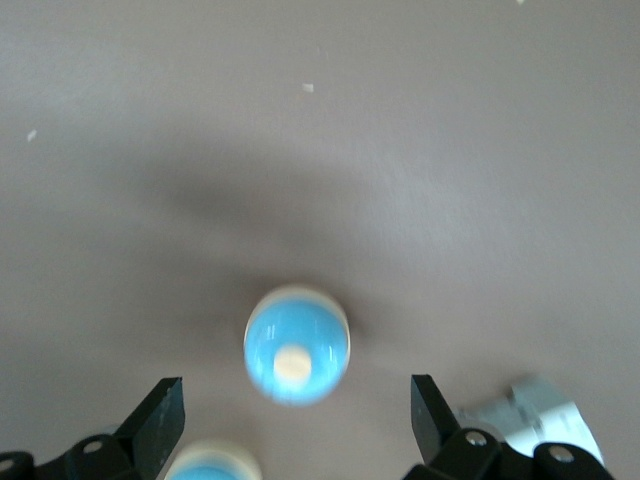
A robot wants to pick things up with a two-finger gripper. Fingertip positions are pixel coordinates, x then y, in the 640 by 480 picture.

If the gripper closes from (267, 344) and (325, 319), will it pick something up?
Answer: No

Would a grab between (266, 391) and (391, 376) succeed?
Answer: No

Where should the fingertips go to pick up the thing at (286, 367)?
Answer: [[230, 320], [363, 351]]

